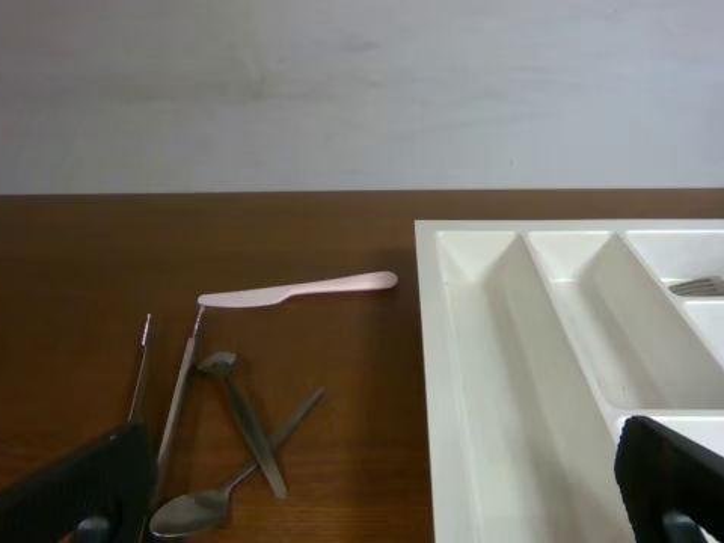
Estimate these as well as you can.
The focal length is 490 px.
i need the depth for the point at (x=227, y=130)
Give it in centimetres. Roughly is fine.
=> 61 cm
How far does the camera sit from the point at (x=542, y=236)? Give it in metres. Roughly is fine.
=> 0.42 m
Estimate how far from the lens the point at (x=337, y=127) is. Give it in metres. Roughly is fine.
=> 0.60 m
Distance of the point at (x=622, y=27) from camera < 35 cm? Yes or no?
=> no
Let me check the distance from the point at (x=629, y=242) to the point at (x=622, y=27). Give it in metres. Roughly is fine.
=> 0.28 m
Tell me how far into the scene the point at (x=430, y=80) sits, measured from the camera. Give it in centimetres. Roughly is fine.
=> 56 cm
